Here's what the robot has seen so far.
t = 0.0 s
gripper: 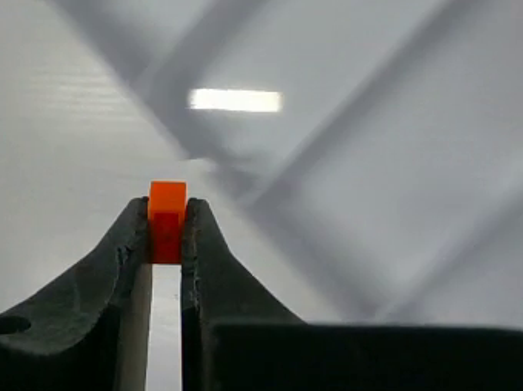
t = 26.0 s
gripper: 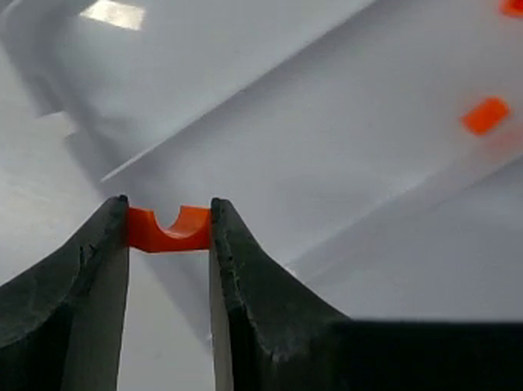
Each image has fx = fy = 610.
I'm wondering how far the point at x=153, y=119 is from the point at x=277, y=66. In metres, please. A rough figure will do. 0.06
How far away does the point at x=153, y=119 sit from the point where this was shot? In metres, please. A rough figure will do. 0.27
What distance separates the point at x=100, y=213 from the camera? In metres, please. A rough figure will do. 0.13
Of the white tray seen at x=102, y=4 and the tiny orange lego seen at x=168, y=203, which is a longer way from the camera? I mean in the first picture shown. white tray
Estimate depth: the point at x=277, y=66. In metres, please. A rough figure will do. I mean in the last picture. 0.26
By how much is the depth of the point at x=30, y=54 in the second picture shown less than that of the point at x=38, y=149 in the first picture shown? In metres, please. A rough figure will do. 0.11
